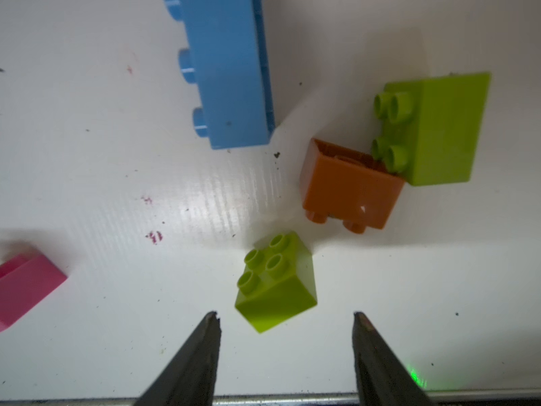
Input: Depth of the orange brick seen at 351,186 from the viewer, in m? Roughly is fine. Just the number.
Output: 0.08
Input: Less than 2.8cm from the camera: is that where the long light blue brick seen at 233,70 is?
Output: no
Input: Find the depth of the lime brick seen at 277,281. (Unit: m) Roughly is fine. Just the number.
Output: 0.10
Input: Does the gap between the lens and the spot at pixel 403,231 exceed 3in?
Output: yes
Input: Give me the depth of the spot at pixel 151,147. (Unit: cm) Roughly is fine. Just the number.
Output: 11
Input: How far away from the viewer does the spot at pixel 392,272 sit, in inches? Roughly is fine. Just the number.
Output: 5
